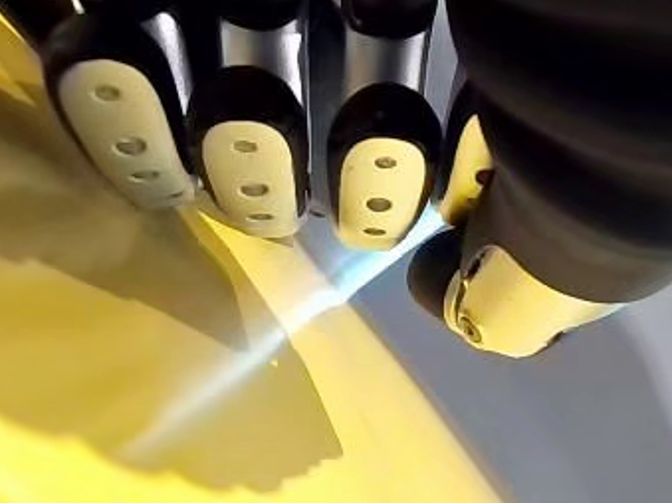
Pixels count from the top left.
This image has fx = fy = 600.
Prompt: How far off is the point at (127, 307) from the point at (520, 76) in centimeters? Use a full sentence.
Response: The actual distance between the point at (520, 76) and the point at (127, 307) is close to 10cm.

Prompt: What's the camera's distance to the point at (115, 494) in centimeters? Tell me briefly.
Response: The point at (115, 494) sits 10cm from the camera.

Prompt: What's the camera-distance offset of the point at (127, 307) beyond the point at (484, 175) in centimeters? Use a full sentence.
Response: The additional distance from the camera to the point at (127, 307), beyond the point at (484, 175), is 5cm.

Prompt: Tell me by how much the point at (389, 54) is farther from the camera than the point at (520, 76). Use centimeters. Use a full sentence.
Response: With the point at (520, 76) set to zero depth, the point at (389, 54) sits at 4cm.

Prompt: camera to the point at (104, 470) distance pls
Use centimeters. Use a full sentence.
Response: In camera coordinates, the point at (104, 470) has a depth of 10cm.

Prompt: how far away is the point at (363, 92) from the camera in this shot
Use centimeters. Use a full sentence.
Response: Seen from the camera, the point at (363, 92) lies at a depth of 10cm.

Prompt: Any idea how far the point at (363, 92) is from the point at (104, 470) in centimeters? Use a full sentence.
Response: The actual distance between the point at (363, 92) and the point at (104, 470) is close to 7cm.

